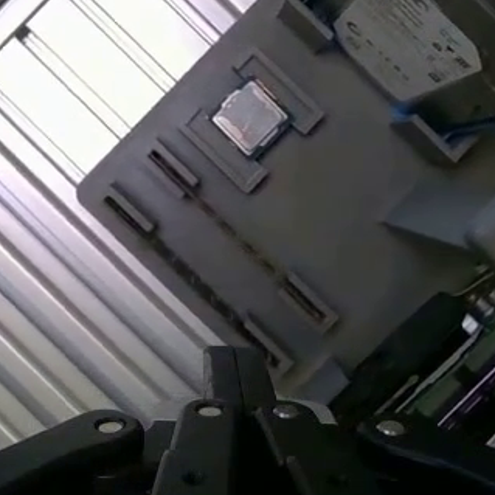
Input: narrower than 0.7 inches, the square silver CPU chip?
Output: no
